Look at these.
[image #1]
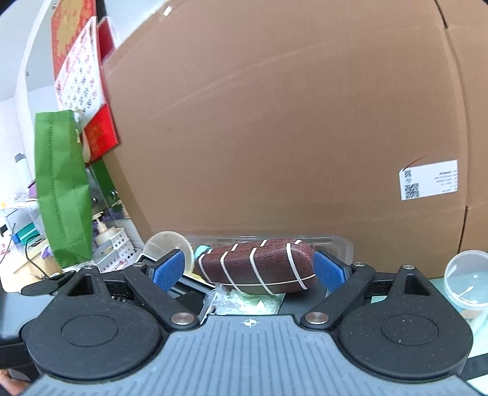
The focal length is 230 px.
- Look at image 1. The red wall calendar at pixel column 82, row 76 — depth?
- 36cm
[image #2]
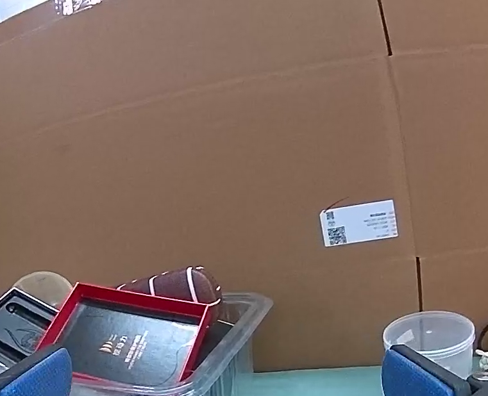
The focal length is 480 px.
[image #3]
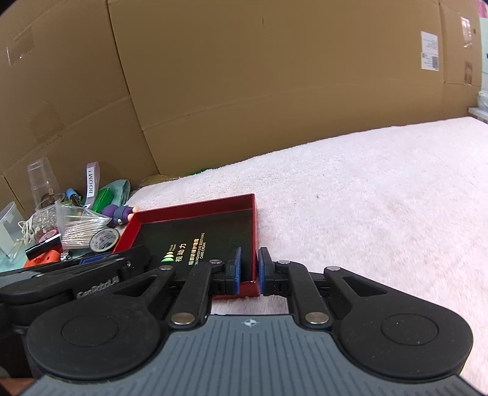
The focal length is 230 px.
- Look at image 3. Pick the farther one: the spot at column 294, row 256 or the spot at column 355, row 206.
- the spot at column 355, row 206
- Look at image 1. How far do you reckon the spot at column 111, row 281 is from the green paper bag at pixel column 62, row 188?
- 47cm
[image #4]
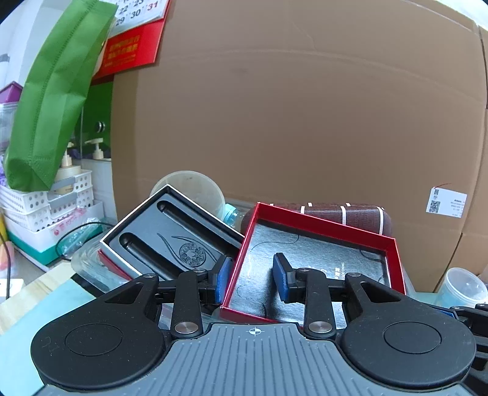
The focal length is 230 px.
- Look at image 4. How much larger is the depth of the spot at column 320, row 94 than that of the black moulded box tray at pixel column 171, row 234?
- 7cm
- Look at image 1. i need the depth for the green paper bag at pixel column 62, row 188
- 38cm
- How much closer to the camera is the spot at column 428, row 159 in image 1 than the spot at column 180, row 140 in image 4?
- 14cm
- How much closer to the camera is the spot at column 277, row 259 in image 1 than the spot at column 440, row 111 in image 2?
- 25cm
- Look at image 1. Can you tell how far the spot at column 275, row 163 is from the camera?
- 28cm
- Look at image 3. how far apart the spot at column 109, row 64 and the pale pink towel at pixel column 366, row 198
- 36cm
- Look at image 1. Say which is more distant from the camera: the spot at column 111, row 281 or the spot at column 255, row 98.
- the spot at column 255, row 98
